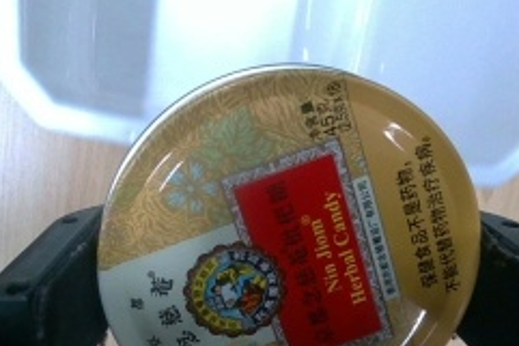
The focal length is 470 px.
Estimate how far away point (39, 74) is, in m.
0.240
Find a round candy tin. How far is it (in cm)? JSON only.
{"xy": [289, 241], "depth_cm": 7.9}
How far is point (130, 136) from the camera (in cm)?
25.7
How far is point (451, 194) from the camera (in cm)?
8.0
